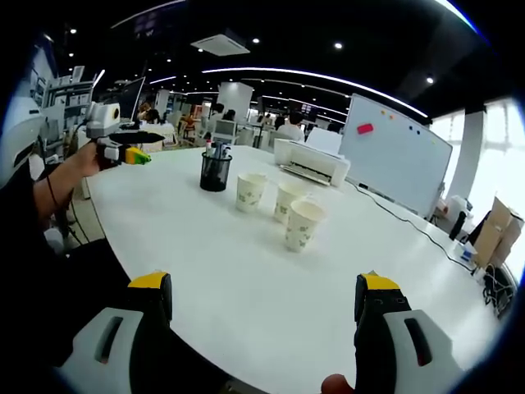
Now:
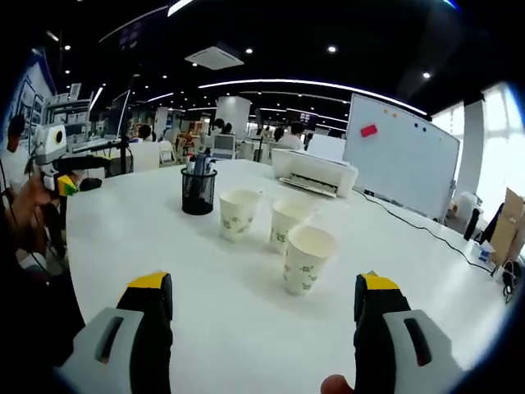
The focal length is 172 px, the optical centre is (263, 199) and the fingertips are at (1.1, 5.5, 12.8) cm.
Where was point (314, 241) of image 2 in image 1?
[309, 210]
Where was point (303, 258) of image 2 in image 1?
[301, 222]
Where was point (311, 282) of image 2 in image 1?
[306, 240]
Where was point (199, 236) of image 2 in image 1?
[217, 209]
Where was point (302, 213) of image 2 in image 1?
[300, 193]
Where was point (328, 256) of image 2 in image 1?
[319, 220]
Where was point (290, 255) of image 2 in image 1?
[292, 220]
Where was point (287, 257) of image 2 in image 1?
[289, 222]
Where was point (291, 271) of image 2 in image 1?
[291, 231]
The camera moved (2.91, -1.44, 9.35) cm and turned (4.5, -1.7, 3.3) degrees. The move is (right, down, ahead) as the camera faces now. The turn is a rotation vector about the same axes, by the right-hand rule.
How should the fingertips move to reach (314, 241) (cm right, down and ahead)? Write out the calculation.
In image 1: (309, 210)
Lens distortion: too large to triangulate
Depth ≈ 22.4 cm
Right of the camera ≈ 7.0 cm
Down from the camera ≈ 5.7 cm
From the fingertips = (right, down, depth) - fingertips = (7.0, 5.7, 22.4) - (1.1, 5.5, 12.8) = (5.9, 0.2, 9.6) cm
Is that point where the fingertips would close? no
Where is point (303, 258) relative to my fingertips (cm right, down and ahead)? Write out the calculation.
In image 1: (301, 222)
Lens distortion: too large to triangulate
Depth ≈ 19.1 cm
Right of the camera ≈ 4.8 cm
Down from the camera ≈ 7.0 cm
From the fingertips = (right, down, depth) - fingertips = (4.8, 7.0, 19.1) - (1.1, 5.5, 12.8) = (3.7, 1.5, 6.3) cm
Is that point where the fingertips would close? no
